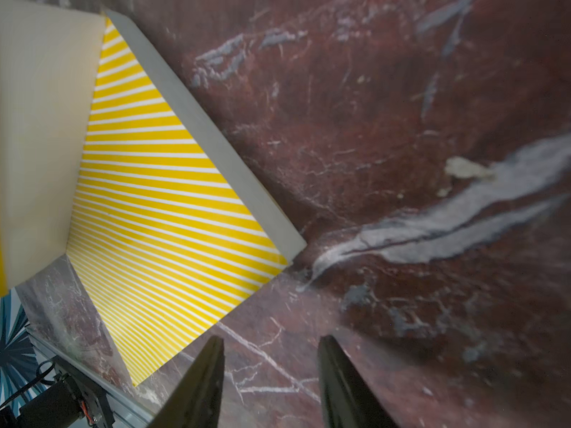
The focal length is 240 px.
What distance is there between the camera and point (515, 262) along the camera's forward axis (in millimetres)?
75

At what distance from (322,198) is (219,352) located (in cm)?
6.7

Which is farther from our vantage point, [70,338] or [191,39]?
[70,338]

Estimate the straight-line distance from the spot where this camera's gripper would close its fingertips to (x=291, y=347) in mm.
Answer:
37

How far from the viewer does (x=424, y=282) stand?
88 millimetres

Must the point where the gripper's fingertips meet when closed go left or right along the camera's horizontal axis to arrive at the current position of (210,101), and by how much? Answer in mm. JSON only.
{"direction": "left", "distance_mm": 30}

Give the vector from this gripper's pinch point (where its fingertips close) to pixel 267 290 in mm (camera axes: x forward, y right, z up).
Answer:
(30, -4, 12)

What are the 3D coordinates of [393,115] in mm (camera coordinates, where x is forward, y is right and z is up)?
(79, 34, 29)

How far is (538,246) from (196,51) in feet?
0.459

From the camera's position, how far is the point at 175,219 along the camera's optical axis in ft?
0.397

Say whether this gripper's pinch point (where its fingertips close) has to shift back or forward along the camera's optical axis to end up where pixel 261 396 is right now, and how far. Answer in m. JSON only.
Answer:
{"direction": "forward", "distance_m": 0.056}

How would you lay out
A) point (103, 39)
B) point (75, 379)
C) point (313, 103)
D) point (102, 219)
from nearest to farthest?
1. point (313, 103)
2. point (103, 39)
3. point (102, 219)
4. point (75, 379)

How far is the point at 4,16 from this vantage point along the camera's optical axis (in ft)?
0.269

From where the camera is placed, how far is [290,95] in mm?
92

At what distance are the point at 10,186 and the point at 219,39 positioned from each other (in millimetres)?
145

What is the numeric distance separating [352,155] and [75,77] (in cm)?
14.2

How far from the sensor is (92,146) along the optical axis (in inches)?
5.63

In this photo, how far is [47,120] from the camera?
0.390 feet

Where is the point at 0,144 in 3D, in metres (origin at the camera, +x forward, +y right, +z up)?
(0.109, -0.141, 0.032)

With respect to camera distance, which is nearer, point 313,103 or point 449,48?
point 449,48

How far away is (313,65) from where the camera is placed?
0.280 feet

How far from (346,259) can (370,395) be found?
1.69 inches

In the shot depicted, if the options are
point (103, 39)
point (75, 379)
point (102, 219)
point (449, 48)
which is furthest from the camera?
point (75, 379)

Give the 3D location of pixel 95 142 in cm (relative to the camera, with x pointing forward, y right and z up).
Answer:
(14.0, -11.8, 4.1)

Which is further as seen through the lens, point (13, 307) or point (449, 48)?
point (13, 307)

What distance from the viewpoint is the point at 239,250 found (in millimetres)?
104

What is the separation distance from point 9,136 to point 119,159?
0.155 feet
